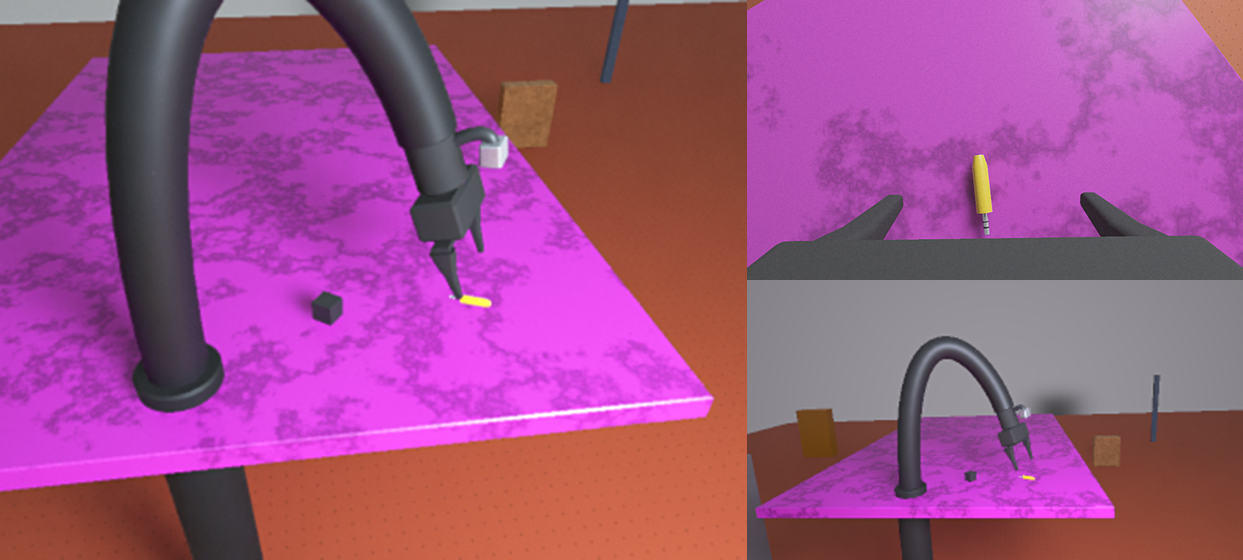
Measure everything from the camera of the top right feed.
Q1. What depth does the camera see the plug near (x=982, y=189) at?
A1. 18.4 cm.

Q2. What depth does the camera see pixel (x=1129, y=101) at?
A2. 19.4 cm.

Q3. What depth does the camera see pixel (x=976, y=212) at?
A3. 18.5 cm.

